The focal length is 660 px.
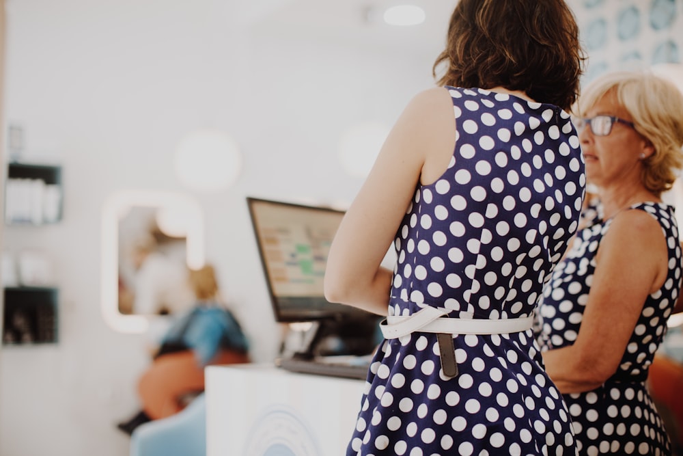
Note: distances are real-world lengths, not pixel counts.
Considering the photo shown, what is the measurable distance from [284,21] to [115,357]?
3006 mm

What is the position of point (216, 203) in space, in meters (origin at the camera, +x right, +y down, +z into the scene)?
(-1.01, -0.20, 5.30)

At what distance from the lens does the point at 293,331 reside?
5367 mm

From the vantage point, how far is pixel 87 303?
15.3ft

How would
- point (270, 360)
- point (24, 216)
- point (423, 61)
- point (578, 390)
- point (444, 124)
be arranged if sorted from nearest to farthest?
point (444, 124) → point (578, 390) → point (24, 216) → point (270, 360) → point (423, 61)

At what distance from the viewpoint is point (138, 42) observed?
5.02 m

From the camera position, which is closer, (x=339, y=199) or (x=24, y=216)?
(x=24, y=216)

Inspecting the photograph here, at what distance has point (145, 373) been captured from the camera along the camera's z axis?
15.3 ft

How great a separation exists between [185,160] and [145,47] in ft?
2.98

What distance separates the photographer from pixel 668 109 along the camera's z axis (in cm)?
147

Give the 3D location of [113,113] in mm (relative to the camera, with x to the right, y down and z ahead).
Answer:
(-1691, -847, 4879)

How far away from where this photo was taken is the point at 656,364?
343 centimetres

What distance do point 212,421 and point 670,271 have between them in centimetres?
123

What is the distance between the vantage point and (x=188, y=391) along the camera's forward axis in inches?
172

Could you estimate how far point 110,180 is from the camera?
4.83m

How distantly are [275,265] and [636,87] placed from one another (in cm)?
100

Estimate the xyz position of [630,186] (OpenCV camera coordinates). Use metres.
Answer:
(0.66, -0.09, 1.50)

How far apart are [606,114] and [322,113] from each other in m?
4.50

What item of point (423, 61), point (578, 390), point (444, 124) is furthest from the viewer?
point (423, 61)

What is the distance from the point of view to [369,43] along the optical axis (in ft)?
19.8

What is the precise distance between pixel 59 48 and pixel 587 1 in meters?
3.67

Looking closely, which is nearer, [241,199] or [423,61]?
[241,199]

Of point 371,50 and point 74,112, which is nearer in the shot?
point 74,112
